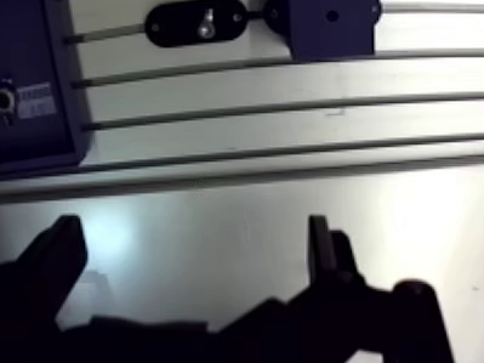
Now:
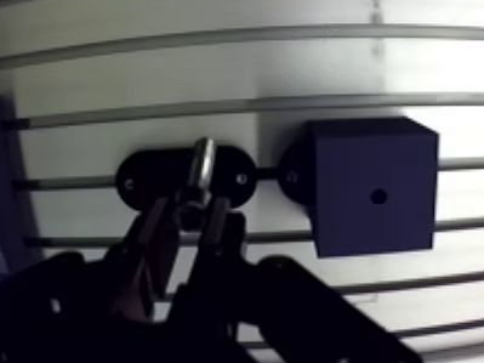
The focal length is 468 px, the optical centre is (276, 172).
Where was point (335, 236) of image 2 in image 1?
[303, 45]
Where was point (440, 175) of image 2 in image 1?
[383, 15]
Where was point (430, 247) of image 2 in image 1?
[372, 54]
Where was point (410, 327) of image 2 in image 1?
[373, 138]
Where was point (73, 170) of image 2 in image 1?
[112, 23]
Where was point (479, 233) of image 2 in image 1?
[422, 62]
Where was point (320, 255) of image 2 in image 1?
[294, 58]
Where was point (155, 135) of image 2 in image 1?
out of view
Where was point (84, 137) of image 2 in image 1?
out of view
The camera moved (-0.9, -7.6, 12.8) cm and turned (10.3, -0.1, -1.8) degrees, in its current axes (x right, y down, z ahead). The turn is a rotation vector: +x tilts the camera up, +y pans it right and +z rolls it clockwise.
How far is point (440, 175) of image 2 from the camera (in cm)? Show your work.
Same point in image 1: (383, 15)
Lens distortion: too large to triangulate
Estimated depth ≈ 34.1 cm
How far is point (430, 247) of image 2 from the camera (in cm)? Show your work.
Same point in image 1: (372, 54)
Lens distortion: too large to triangulate
Estimated depth ≈ 28.0 cm
